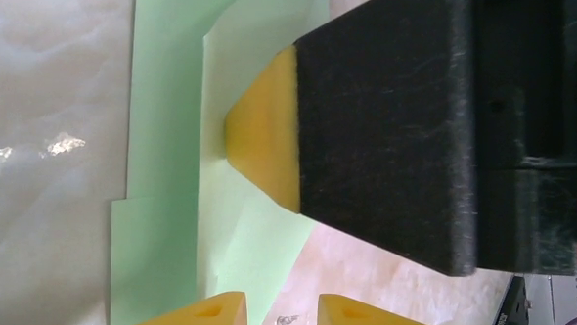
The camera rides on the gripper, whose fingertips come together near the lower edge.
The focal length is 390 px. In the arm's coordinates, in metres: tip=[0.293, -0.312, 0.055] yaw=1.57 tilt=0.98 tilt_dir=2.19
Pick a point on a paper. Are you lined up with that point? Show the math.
Paper: pixel (169, 127)
Spot straight below the gripper: (186, 284)
Offset right in the image ≈ -0.007 m
Offset up in the image ≈ 0.047 m
Image right, in the arm's axes = (cos(yaw), sin(yaw)) = (cos(1.57), sin(1.57)) = (0.001, 1.000)
Image up, in the arm's axes = (-sin(yaw), cos(yaw)) = (-1.000, 0.001)
Move = offset right · image right + offset up · image up = -0.007 · (0.001, 1.000) + 0.047 · (-1.000, 0.001) = (-0.047, -0.007) m
New position = tip + move = (0.293, -0.312) + (-0.047, -0.007) = (0.246, -0.319) m
Distance to move = √((-0.047)² + (-0.007)²) = 0.048 m
Lined up (within 0.02 m)? 0.048 ≥ 0.02, so no
